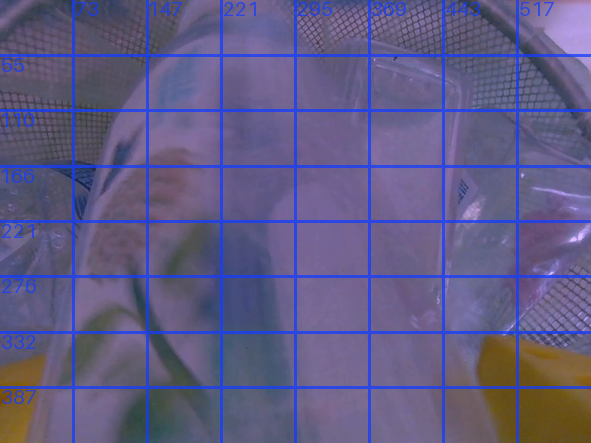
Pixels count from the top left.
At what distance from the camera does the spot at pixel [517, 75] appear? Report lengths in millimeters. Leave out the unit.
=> 159
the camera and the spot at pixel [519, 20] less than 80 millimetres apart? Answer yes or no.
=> No.
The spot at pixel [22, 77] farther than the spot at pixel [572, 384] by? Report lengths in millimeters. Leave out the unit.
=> 81
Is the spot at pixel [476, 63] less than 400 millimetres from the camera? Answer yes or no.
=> Yes.
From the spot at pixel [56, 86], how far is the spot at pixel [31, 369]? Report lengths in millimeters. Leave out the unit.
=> 137
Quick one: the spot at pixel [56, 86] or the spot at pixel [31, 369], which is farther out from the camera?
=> spot at pixel [56, 86]
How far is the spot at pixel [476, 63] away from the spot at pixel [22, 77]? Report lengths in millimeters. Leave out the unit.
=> 197
